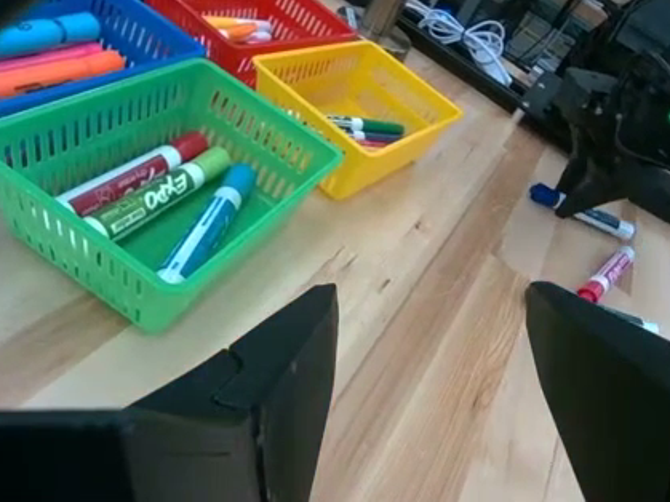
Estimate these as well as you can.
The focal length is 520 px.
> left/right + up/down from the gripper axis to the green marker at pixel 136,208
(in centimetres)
left by 14.2 and down by 3.1
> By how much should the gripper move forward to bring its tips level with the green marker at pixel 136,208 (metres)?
0.157
